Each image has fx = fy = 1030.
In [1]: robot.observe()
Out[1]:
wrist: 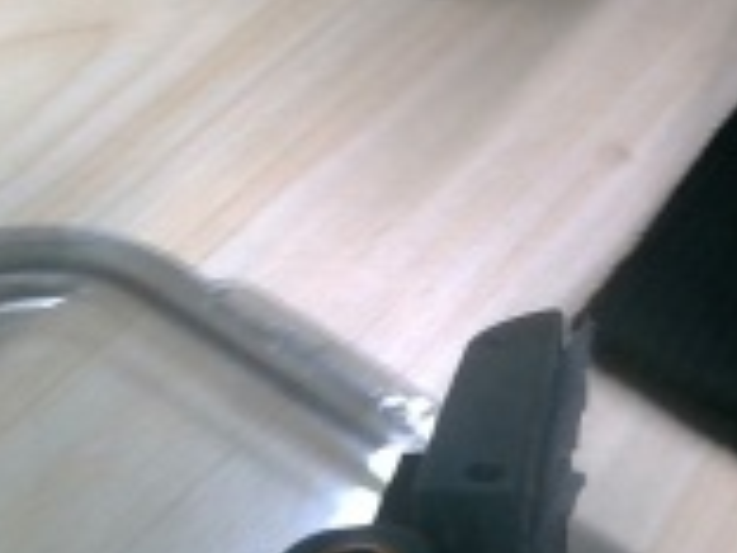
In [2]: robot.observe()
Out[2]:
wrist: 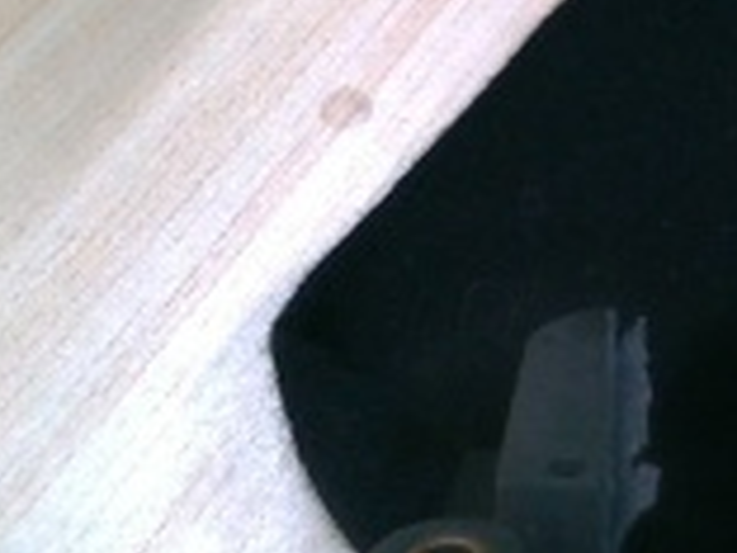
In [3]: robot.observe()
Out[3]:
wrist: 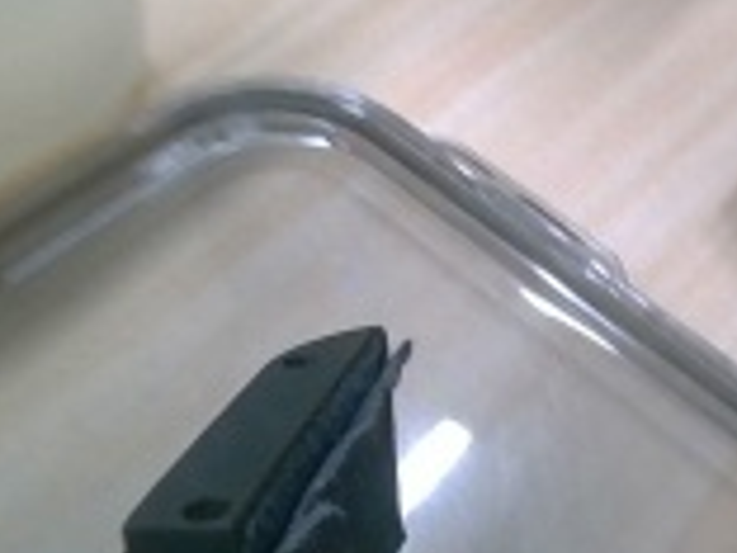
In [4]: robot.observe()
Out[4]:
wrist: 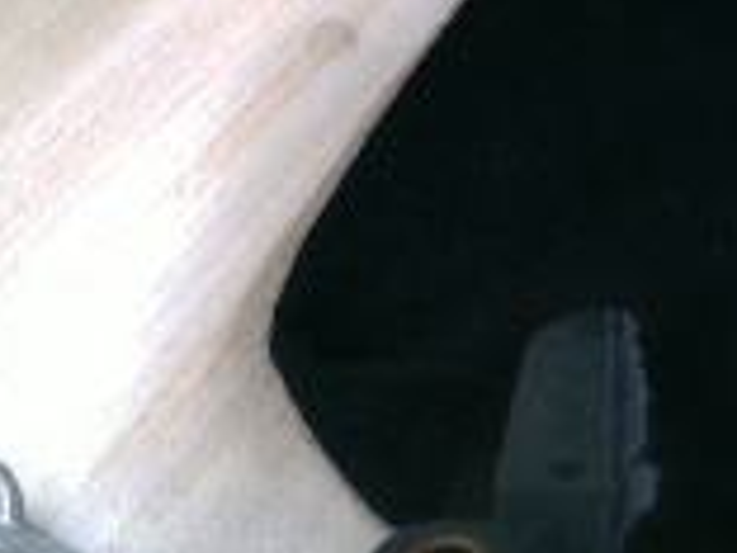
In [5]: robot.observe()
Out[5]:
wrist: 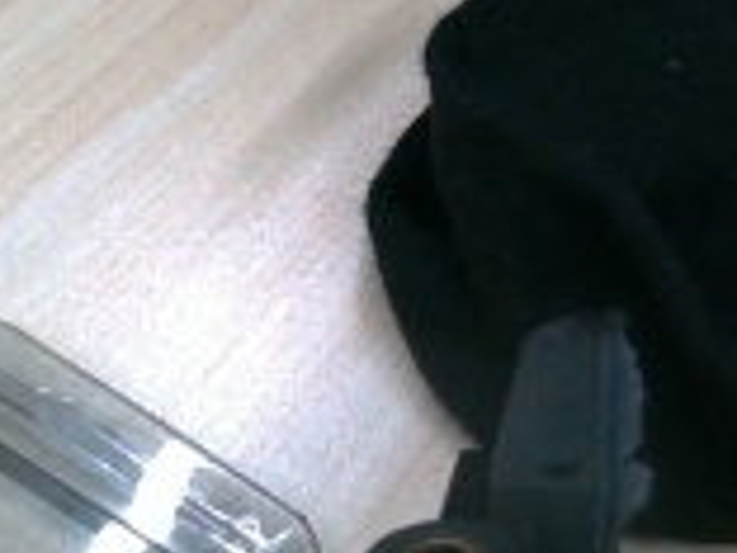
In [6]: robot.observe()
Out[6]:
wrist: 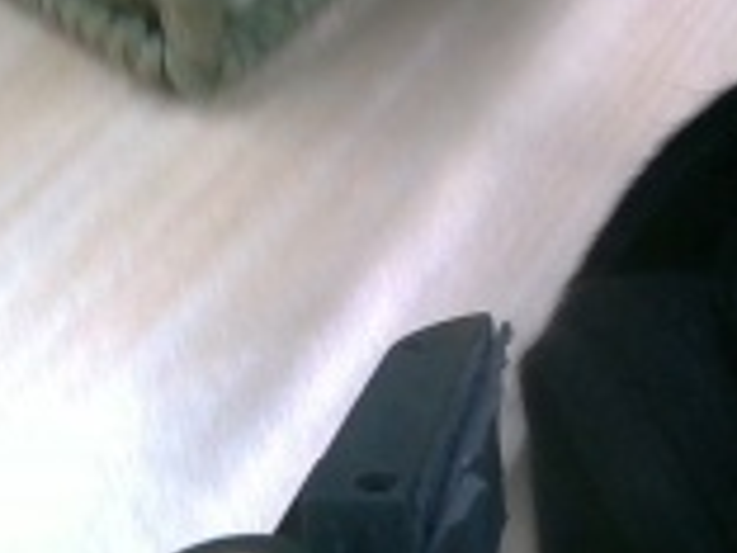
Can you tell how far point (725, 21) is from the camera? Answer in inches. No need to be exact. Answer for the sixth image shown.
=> The camera is 6 inches from point (725, 21).
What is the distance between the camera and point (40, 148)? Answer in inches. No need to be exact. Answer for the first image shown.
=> Close to 7 inches.
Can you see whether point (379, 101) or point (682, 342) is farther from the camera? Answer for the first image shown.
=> Point (379, 101) lies farther out.
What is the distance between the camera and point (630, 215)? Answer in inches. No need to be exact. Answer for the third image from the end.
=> Around 4 inches.
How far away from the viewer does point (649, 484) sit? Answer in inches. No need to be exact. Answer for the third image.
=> Close to 6 inches.
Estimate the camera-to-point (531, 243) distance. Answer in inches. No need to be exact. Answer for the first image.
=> Around 7 inches.
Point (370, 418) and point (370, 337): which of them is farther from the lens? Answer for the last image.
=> Point (370, 337) lies farther out.
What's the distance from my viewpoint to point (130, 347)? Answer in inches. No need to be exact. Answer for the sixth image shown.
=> That's 5 inches.
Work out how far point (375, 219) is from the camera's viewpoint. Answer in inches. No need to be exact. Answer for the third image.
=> Roughly 7 inches from the viewpoint.
